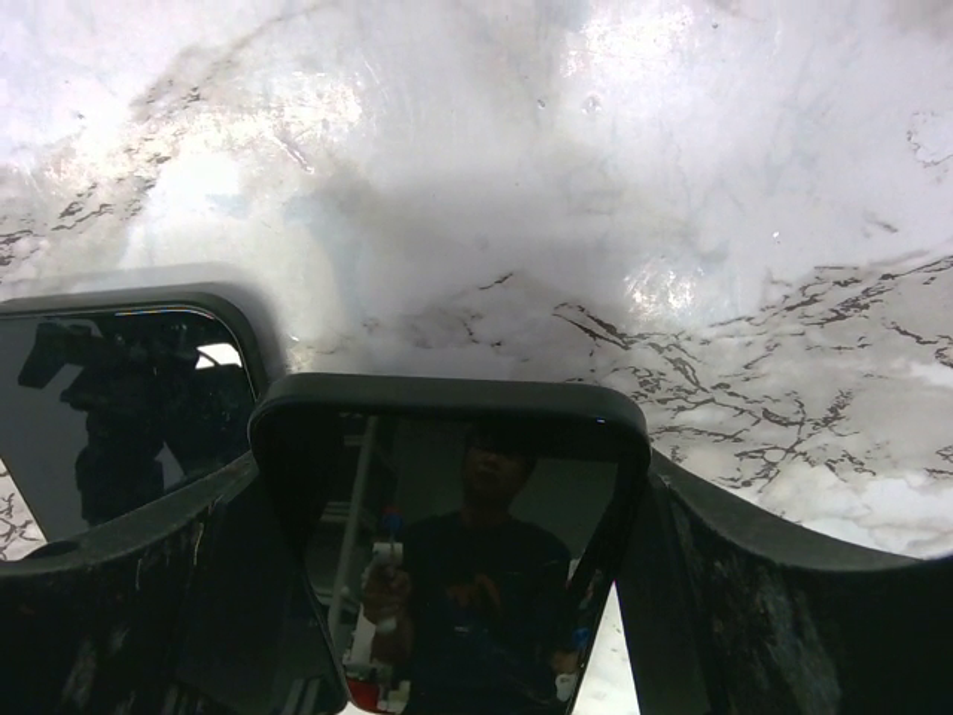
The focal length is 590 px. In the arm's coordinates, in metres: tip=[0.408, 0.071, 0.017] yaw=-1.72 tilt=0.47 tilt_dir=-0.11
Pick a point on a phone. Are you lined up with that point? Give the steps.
Phone: at (463, 553)
Where the gripper would land: (456, 438)
Gap right in the picture ≈ 0.003 m
Gap up in the picture ≈ -0.011 m
Picture right, in the arm's axes = (cos(yaw), sin(yaw)) = (cos(-1.72), sin(-1.72)) = (-0.149, -0.989)
Picture up, in the arm's axes = (-sin(yaw), cos(yaw)) = (0.989, -0.149)
Move = gap right · picture right + gap up · picture up = 0.003 · (-0.149, -0.989) + (-0.011) · (0.989, -0.149) = (-0.011, -0.001) m
Target = tip + move = (0.408, 0.071) + (-0.011, -0.001) = (0.397, 0.070) m
Distance to move = √((-0.011)² + (-0.001)²) = 0.011 m
Lined up (within 0.02 m)? 0.011 < 0.02, so yes
